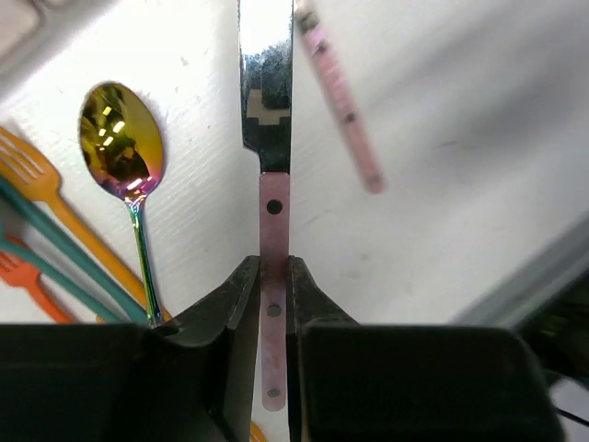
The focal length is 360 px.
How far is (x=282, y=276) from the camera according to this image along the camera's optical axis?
0.466 feet

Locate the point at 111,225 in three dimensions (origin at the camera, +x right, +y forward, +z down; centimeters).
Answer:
(-10.9, 22.2, 0.0)

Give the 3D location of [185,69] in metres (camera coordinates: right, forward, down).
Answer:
(-0.060, 0.211, -0.091)

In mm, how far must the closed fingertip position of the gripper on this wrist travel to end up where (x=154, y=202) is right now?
113

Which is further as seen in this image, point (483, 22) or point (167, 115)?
point (483, 22)

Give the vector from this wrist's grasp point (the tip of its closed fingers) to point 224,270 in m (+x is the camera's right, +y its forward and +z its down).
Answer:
(-0.038, 0.099, 0.015)

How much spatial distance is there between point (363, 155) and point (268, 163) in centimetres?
14.0

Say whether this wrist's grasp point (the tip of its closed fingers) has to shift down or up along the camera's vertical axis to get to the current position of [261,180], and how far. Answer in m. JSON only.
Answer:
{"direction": "up", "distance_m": 0.033}

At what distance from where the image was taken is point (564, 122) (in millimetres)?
293

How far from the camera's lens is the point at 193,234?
237 mm

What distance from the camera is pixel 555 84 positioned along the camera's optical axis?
282 mm

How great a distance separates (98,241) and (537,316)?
38.1 cm

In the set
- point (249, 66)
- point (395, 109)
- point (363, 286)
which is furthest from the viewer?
point (363, 286)

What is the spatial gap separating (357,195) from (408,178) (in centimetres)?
4.2

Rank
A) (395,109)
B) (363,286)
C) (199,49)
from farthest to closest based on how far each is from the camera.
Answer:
1. (363,286)
2. (395,109)
3. (199,49)

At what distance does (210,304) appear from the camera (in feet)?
0.305

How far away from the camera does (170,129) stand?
0.715 feet

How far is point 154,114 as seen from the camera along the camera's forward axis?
0.700 feet

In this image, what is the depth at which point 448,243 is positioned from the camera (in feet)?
0.963

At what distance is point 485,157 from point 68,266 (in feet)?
1.008

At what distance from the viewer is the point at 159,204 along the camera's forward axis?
0.744 ft

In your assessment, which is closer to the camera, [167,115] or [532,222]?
[167,115]

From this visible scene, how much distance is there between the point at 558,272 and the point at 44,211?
420mm

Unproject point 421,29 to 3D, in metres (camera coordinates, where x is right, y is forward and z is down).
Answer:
(0.091, 0.243, -0.132)

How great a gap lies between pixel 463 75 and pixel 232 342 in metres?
0.265

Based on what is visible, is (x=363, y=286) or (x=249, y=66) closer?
(x=249, y=66)

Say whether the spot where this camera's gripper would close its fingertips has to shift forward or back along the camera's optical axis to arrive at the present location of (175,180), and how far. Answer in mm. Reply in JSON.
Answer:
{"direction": "forward", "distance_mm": 76}
